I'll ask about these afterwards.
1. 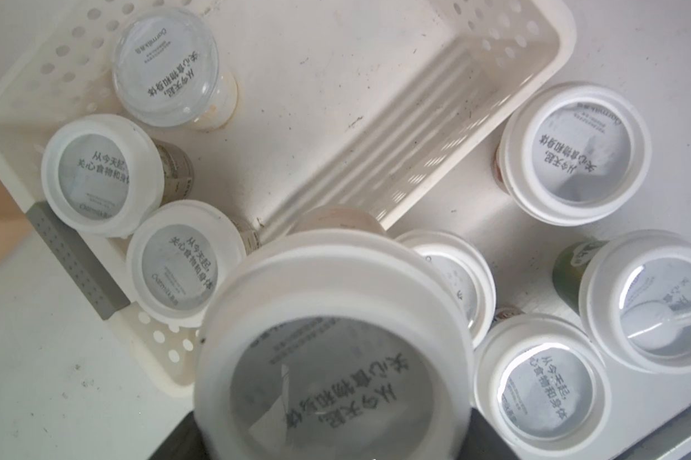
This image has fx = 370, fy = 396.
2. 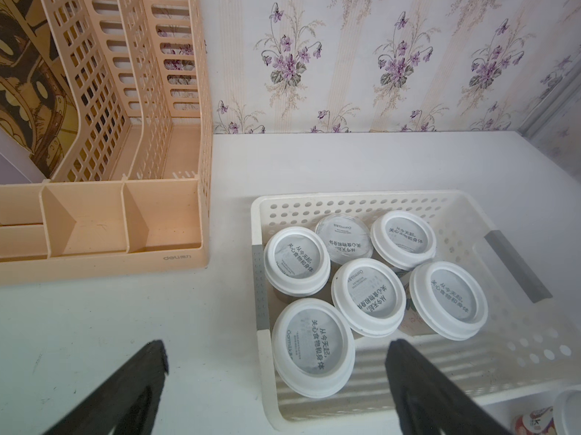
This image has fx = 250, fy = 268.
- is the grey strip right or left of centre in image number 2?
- right
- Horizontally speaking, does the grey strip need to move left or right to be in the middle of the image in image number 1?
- right
